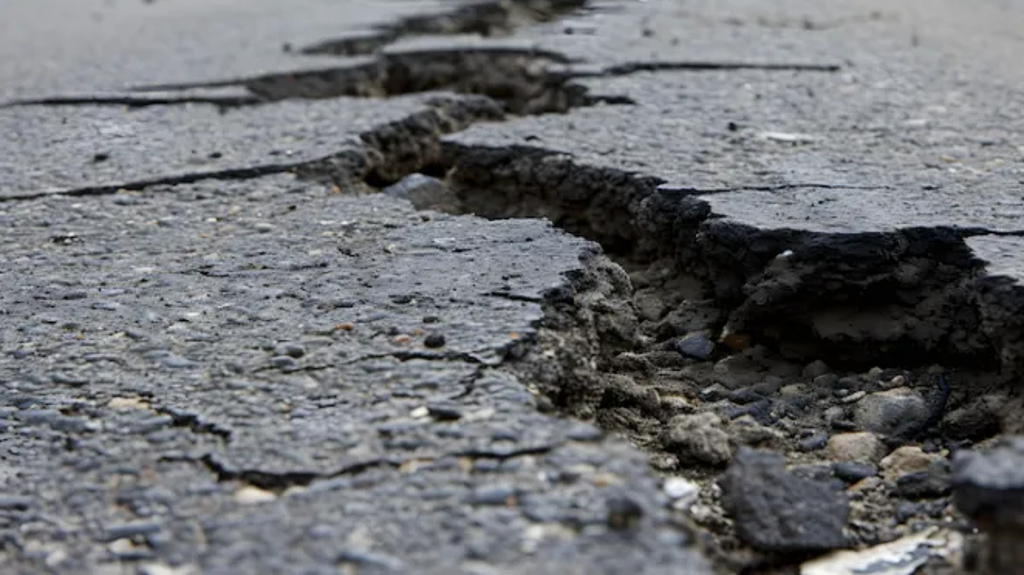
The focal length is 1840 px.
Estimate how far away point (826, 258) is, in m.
1.18
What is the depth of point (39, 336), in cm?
111.5
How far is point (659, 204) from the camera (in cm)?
126.6
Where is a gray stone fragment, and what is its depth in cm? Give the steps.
Location: (783, 504)
Edges: (723, 476), (846, 538)
Size in pixels = sqrt((846 - 723)^2 + (538 - 476)^2) = 138 px
True size: about 7.5 cm
Depth = focal length * true size / size in pixels = 1840 * 7.5 / 138 = 100.0 cm
